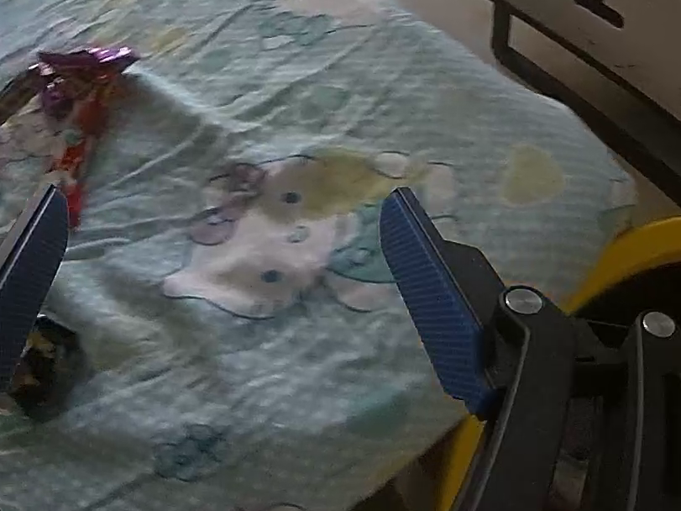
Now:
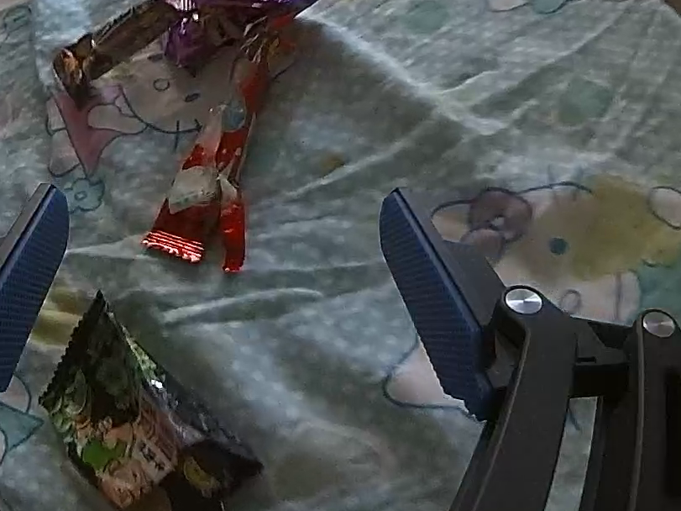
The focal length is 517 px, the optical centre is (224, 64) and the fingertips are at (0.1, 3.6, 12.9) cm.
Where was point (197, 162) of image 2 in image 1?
[53, 169]
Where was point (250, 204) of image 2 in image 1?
[89, 192]
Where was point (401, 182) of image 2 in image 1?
[185, 169]
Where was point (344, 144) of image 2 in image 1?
[148, 149]
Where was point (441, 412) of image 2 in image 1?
[193, 300]
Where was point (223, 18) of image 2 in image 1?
[76, 78]
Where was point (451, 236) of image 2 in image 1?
[213, 199]
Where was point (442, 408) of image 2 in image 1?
[194, 298]
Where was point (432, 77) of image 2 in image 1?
[211, 101]
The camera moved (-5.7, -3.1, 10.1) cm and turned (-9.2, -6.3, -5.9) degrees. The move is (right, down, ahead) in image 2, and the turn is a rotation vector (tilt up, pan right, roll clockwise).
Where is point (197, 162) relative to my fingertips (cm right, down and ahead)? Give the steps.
In image 1: (53, 169)
Lens distortion: small
Without the rotation = (53, 169) rotated by (9.2, 6.3, 5.9) degrees = (111, 68)
Parallax in y = 68 - 162 = -94 px
Pixels from centre = 68 - 64 = 4 px
Depth = (focal length * move down - pixels from centre * move ahead) / parallax = (517 * (-3.1) - 4 * 10.1) / (-94) = (-1602.7 - 40.4) / (-94) = -1643.1 / (-94) = 17.5 cm
Right of the camera = (x - centre x) * depth / focal length = (197 - 224) * 17.5 / 517 = -0.9 cm
Down from the camera = (y - centre y) * depth / focal length = (162 - 64) * 17.5 / 517 = 3.3 cm
Offset = (right, down, depth) - fingertips = (-0.9, 3.3, 17.5) - (0.1, 3.6, 12.9) = (-1.0, -0.3, 4.6) cm
Is that point where the fingertips would close? no
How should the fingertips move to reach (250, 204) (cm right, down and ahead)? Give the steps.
In image 1: (89, 192)
Lens distortion: small
Without the rotation = (89, 192) rotated by (9.2, 6.3, 5.9) degrees = (143, 94)
Parallax in y = 94 - 204 = -110 px
Pixels from centre = 94 - 64 = 30 px
Depth = (focal length * move down - pixels from centre * move ahead) / parallax = (517 * (-3.1) - 30 * 10.1) / (-110) = (-1602.7 - 303) / (-110) = -1905.7 / (-110) = 17.3 cm
Right of the camera = (x - centre x) * depth / focal length = (250 - 224) * 17.3 / 517 = 0.9 cm
Down from the camera = (y - centre y) * depth / focal length = (204 - 64) * 17.3 / 517 = 4.7 cm
Offset = (right, down, depth) - fingertips = (0.9, 4.7, 17.3) - (0.1, 3.6, 12.9) = (0.8, 1.1, 4.4) cm
Is that point where the fingertips would close? no
